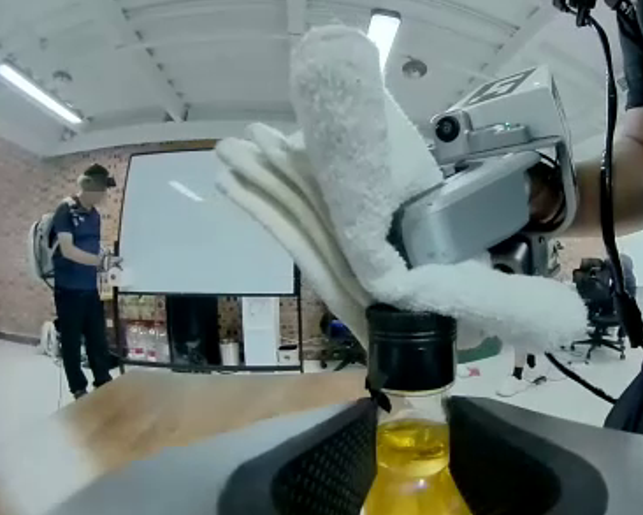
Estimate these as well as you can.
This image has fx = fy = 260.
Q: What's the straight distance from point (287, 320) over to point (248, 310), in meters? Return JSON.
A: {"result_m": 0.54}
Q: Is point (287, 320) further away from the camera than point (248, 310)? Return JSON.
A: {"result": true}
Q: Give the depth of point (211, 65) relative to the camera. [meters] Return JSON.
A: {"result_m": 2.39}
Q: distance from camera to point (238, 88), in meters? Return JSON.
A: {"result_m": 2.77}
